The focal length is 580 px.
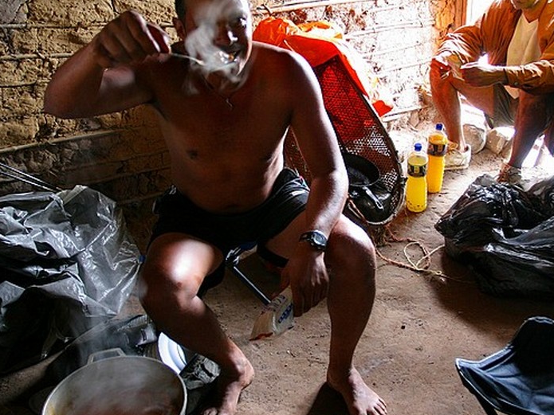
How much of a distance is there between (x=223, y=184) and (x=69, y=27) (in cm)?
149

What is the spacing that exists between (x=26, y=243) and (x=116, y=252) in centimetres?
51

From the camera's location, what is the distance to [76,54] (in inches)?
78.5

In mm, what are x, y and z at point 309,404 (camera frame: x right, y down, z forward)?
(136, 809, 2404)

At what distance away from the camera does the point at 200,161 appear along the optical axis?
2.36m

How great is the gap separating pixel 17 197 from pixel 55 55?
85 cm

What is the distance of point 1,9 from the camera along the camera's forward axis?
300 centimetres

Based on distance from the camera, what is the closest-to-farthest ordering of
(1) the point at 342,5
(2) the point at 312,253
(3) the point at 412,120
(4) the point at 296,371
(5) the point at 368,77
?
(2) the point at 312,253 → (4) the point at 296,371 → (5) the point at 368,77 → (1) the point at 342,5 → (3) the point at 412,120

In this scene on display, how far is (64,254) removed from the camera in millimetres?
2635

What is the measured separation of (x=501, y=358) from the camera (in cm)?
204

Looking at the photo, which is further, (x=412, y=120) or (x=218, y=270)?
(x=412, y=120)

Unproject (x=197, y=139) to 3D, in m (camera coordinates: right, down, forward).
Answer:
(-0.32, -0.27, 2.33)

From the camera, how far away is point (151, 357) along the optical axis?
2.37 metres

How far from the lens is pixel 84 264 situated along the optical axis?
108 inches

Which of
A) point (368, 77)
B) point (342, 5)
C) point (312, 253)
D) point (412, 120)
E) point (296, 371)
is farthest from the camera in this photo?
point (412, 120)

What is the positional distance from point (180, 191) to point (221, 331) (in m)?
0.61

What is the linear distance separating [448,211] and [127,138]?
1.97 meters

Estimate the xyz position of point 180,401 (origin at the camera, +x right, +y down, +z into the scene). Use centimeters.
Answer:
(-33, 67, 204)

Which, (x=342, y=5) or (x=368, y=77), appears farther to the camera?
(x=342, y=5)

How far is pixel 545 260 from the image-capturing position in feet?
9.36

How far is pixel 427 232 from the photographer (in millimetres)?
3581

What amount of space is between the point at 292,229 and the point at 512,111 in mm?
2592

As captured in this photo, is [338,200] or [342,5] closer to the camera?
[338,200]
